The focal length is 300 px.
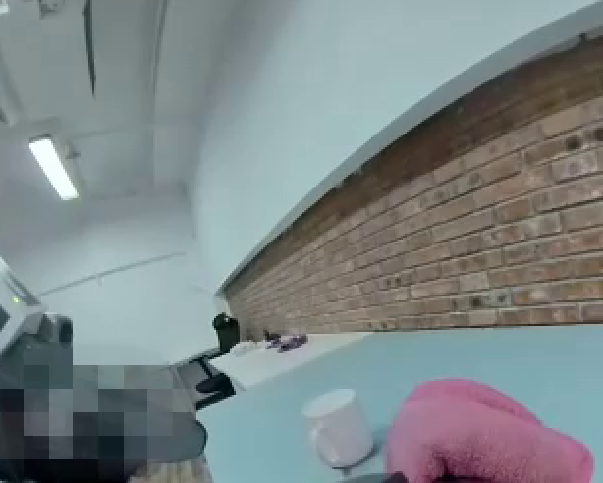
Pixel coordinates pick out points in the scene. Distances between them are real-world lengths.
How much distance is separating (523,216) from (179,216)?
4611 millimetres

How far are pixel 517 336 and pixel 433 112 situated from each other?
672mm

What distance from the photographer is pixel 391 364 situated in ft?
2.38

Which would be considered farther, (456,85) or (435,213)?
(435,213)

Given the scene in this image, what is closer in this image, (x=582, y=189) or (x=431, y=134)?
(x=582, y=189)

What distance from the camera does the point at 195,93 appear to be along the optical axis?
307.6cm

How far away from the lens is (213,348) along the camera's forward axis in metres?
4.33

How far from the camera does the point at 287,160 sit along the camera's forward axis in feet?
4.96

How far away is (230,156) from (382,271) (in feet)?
5.50

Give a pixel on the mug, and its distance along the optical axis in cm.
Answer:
(338, 429), 34.3 cm

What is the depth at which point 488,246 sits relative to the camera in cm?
71.9

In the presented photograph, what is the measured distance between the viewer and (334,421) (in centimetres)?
34.6

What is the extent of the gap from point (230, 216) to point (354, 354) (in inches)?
75.77

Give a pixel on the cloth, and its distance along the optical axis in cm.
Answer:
[478,434], 6.8 cm

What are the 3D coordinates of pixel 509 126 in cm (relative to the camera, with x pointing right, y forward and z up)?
(48.3, 63.5, 32.6)

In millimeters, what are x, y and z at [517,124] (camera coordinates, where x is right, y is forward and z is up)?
(492, 615, 328)

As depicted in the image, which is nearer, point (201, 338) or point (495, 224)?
point (495, 224)

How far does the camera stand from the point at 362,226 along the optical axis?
1260 mm

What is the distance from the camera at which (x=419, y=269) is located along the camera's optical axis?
982mm
